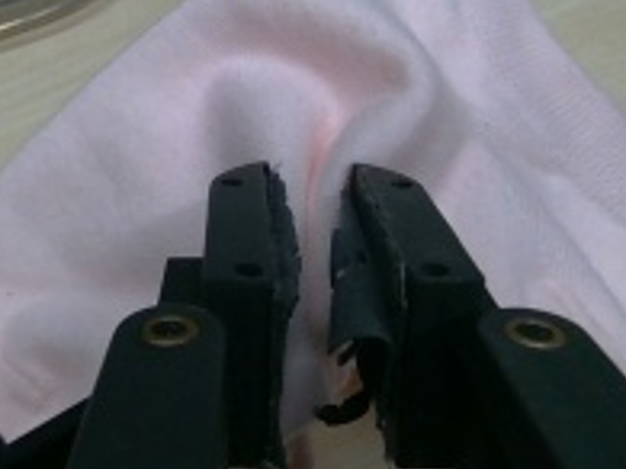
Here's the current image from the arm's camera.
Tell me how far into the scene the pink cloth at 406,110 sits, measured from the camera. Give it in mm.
It's roughly 119 mm from the lens.
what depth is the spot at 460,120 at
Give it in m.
0.137 m or so.
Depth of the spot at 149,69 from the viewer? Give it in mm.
I'd say 134 mm.
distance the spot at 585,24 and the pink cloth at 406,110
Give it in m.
They're about 0.087 m apart.
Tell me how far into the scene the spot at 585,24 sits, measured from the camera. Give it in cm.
Around 18.0 cm.
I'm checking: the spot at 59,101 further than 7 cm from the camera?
yes
